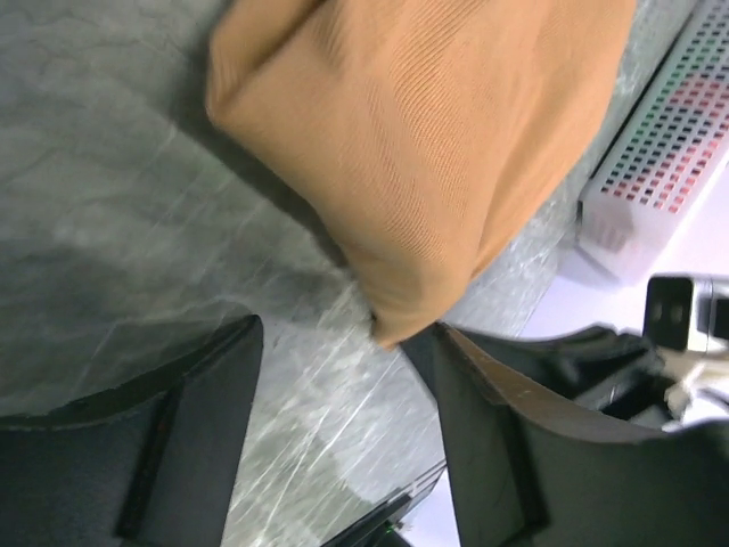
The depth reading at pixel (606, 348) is 20.9 cm.
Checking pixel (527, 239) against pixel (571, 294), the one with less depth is pixel (527, 239).
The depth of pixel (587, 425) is 6.7 cm.
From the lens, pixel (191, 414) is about 9.0 cm away.
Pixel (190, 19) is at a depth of 8.7 cm.
